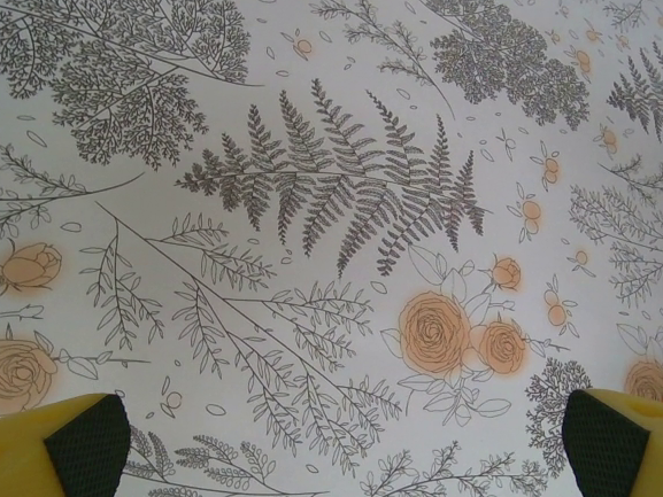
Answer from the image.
What's the distance between pixel (x=351, y=15) and pixel (x=463, y=203)?
(A) 0.225 metres
(B) 0.122 metres
(B)
Is pixel (x=351, y=15) farther from the camera than pixel (x=149, y=1), or is it the other way around?
(A) pixel (x=351, y=15)
(B) pixel (x=149, y=1)
(A)
pixel (x=463, y=203) vs pixel (x=64, y=131), which is further away
(A) pixel (x=64, y=131)
(B) pixel (x=463, y=203)
(B)
I'd like the distance from the camera to pixel (x=467, y=372).
(A) 0.220 metres
(B) 0.325 metres
(A)
Is pixel (x=390, y=140) at less than 0.34 metres from the camera?
(A) No
(B) Yes
(B)
